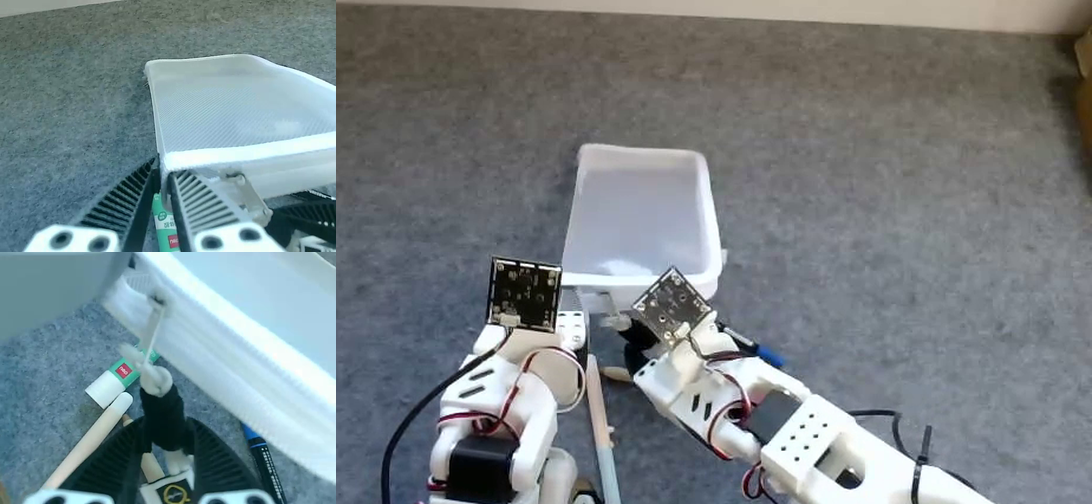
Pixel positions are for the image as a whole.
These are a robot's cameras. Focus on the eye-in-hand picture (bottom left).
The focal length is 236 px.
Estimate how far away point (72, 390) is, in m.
0.18
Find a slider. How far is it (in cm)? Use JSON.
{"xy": [156, 299], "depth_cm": 7.8}
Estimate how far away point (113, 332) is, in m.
0.20
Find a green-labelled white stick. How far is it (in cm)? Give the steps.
Position in the image: (116, 380)
Edges: (104, 372), (122, 391)
Size in the image = sqrt((122 - 104)^2 + (391 - 372)^2) = 26 px
Real size: about 1.9 cm
Depth = focal length * real size / size in the image = 236 * 1.9 / 26 = 17.2 cm
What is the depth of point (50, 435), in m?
0.16
